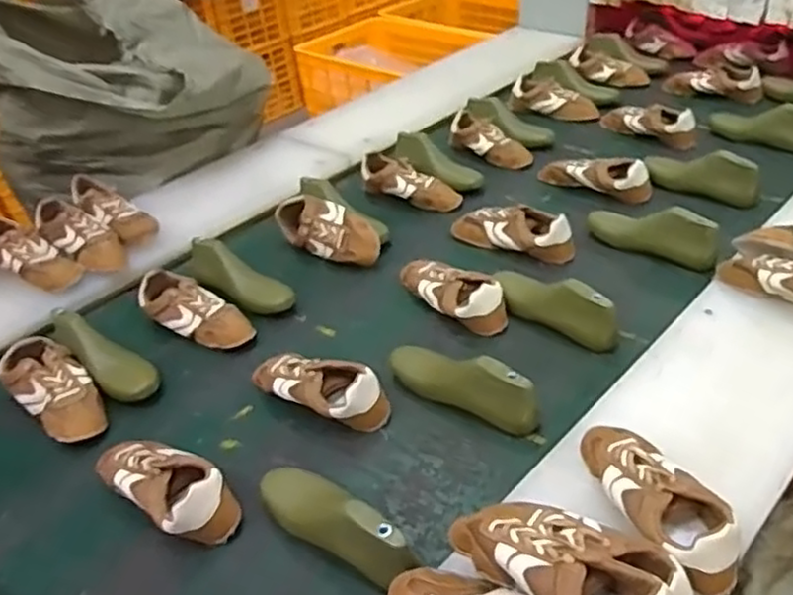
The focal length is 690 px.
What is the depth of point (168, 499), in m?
0.837
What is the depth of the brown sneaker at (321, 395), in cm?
99.0
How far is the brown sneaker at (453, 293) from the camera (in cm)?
114.9
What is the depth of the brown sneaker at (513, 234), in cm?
127.5
